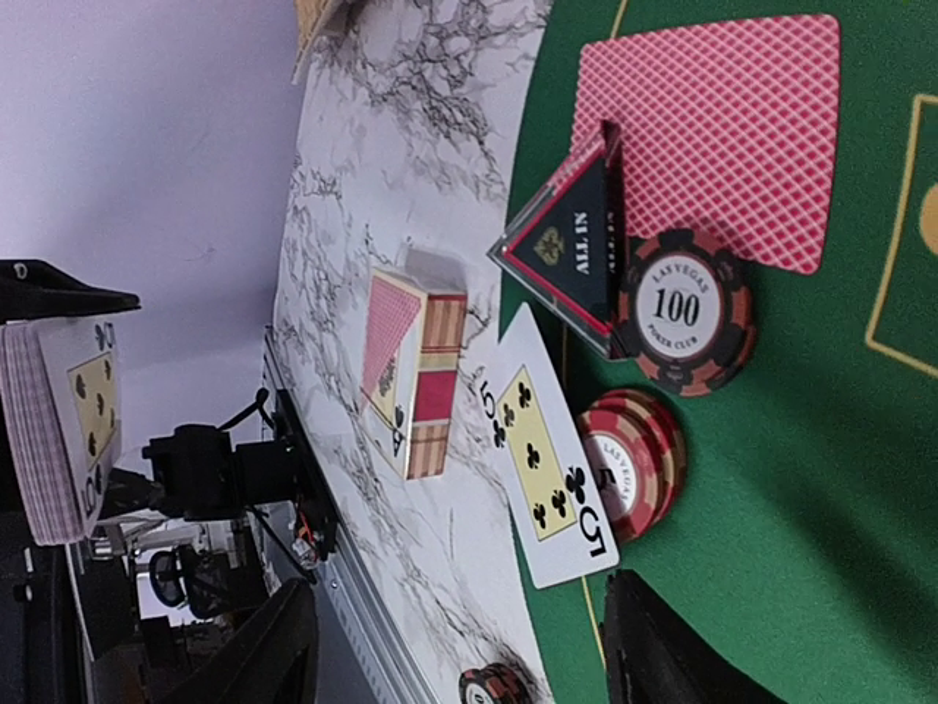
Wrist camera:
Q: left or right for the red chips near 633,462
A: right
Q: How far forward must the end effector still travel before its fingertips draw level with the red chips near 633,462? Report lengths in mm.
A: ~40mm
